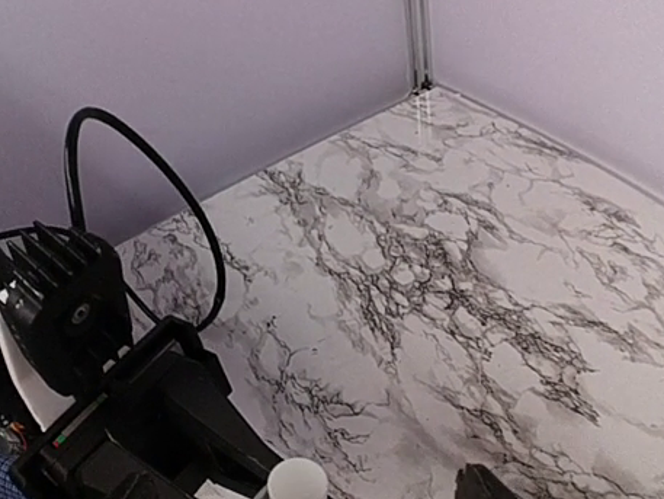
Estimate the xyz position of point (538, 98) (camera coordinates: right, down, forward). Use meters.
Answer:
(0.320, -0.230, 0.706)

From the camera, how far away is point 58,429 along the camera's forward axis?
16.1cm

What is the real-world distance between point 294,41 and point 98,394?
0.66 m

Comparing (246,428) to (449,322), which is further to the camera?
(449,322)

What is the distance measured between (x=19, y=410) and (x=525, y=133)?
2.366 ft

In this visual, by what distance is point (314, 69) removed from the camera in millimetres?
768

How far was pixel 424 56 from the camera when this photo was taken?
2.845ft

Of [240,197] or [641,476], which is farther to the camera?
[240,197]

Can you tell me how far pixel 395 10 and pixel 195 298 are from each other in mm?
594

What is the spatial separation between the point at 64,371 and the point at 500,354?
0.41m

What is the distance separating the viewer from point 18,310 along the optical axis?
0.11 m

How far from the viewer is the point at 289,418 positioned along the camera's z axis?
43.6 cm

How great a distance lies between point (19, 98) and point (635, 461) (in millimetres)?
769

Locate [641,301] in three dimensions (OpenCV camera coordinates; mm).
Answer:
(333, 56, 467)

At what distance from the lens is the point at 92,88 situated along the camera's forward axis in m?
0.58

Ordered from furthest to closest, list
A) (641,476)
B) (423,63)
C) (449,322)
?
(423,63) → (449,322) → (641,476)

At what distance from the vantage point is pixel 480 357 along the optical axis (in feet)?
1.50

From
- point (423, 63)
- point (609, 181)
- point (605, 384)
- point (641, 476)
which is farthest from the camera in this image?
point (423, 63)

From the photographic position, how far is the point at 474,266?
1.760ft

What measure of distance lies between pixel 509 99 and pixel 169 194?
0.56 meters

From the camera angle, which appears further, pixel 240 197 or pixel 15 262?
pixel 240 197

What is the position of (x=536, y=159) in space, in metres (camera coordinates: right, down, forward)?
(0.289, -0.125, 0.658)

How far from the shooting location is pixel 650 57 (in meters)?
0.51
